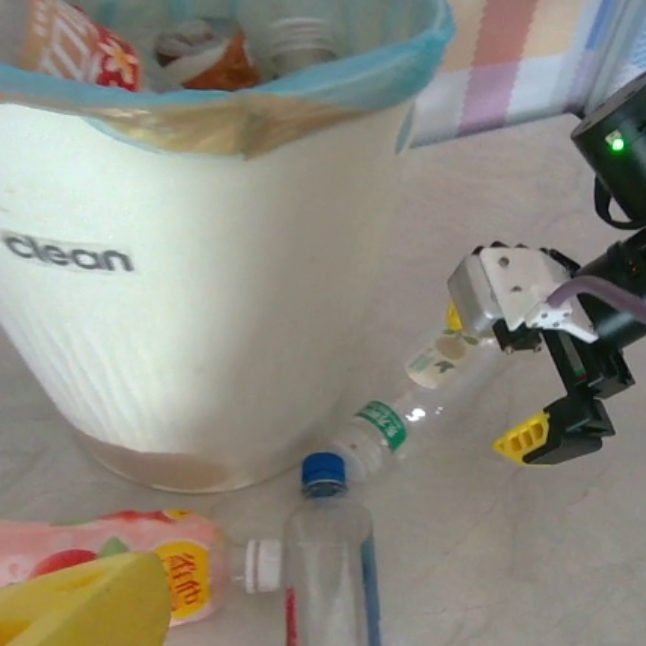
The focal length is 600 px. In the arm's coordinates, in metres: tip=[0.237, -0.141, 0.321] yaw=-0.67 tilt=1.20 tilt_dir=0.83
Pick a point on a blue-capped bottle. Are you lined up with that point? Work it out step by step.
Blue-capped bottle: pixel (329, 584)
Going straight down, the gripper lands: below the picture
Offset right in the picture ≈ -0.007 m
Offset up in the picture ≈ 0.102 m
Picture right, in the arm's axes = (cos(yaw), sin(yaw)) = (cos(-0.67), sin(-0.67)) = (0.784, -0.621)
Picture up, in the arm's axes = (-sin(yaw), cos(yaw)) = (0.621, 0.784)
Move = offset right × picture right + offset up × picture up = -0.007 × (0.784, -0.621) + 0.102 × (0.621, 0.784) = (0.058, 0.084) m
Target = tip + move = (0.237, -0.141) + (0.058, 0.084) = (0.295, -0.057) m
Distance to move = √(0.058² + 0.084²) = 0.102 m
Lined up (within 0.02 m)? 0.102 ≥ 0.02, so no
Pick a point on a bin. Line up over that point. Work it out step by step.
Bin: pixel (206, 298)
Going straight down, the gripper lands: below the picture
Offset right in the picture ≈ -0.074 m
Offset up in the picture ≈ 0.157 m
Picture right, in the arm's axes = (cos(yaw), sin(yaw)) = (cos(-0.67), sin(-0.67)) = (0.784, -0.621)
Picture up, in the arm's axes = (-sin(yaw), cos(yaw)) = (0.621, 0.784)
Move = offset right × picture right + offset up × picture up = -0.074 × (0.784, -0.621) + 0.157 × (0.621, 0.784) = (0.039, 0.169) m
Target = tip + move = (0.237, -0.141) + (0.039, 0.169) = (0.276, 0.028) m
Distance to move = √(0.039² + 0.169²) = 0.173 m
Lined up to begin with (within 0.02 m)? 0.173 ≥ 0.02, so no
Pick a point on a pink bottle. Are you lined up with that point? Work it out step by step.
Pink bottle: pixel (55, 551)
Going straight down, the gripper lands: below the picture
Offset right in the picture ≈ -0.157 m
Offset up in the picture ≈ 0.105 m
Picture right, in the arm's axes = (cos(yaw), sin(yaw)) = (cos(-0.67), sin(-0.67)) = (0.784, -0.621)
Picture up, in the arm's axes = (-sin(yaw), cos(yaw)) = (0.621, 0.784)
Move = offset right × picture right + offset up × picture up = -0.157 × (0.784, -0.621) + 0.105 × (0.621, 0.784) = (-0.058, 0.180) m
Target = tip + move = (0.237, -0.141) + (-0.058, 0.180) = (0.179, 0.039) m
Distance to move = √((-0.058)² + 0.180²) = 0.189 m
Lined up (within 0.02 m)? 0.189 ≥ 0.02, so no
